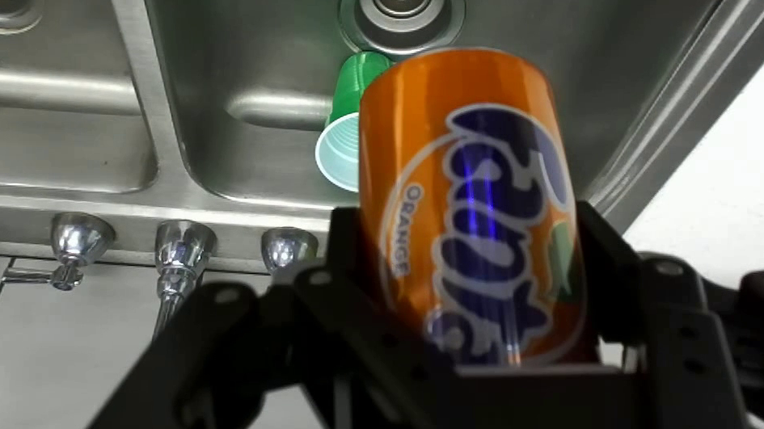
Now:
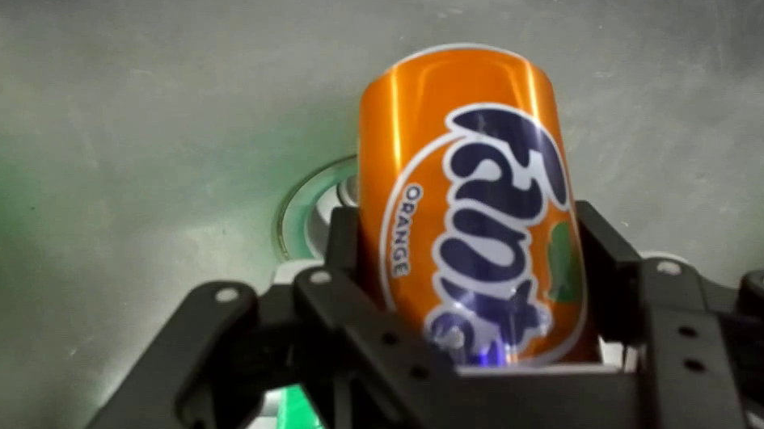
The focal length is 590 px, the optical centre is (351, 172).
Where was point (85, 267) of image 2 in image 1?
[233, 18]
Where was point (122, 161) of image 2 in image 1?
out of view
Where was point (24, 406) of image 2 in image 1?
[200, 87]
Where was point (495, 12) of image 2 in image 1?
out of view
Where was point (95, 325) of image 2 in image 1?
[231, 59]
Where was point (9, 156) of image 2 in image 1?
out of view
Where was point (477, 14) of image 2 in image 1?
out of view
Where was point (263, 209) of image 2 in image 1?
out of view
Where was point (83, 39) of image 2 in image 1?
out of view
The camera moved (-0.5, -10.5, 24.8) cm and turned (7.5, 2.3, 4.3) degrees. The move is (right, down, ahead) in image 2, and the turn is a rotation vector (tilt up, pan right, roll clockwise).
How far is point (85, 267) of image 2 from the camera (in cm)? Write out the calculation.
Match in image 1: (233, 18)
Lens distortion: small
Corrected for the turn = (233, 18) rotated by (-7.5, -2.3, -4.3) degrees = (203, 107)
Shift in y = 107 − 267 = -160 px
Pixels from centre = 107 − 172 = -65 px
Depth = (focal length × move down − pixels from centre × move ahead) ÷ shift = (590 × (-10.5) − (-65) × 24.8) ÷ (-160) = (-6195 − (-1612)) ÷ (-160) = -4583 ÷ (-160) = 28.6 cm
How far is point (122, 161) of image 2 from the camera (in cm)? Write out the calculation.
Match in image 1: out of view, so can't triangulate
Depth by eye ≈ 24.9 cm
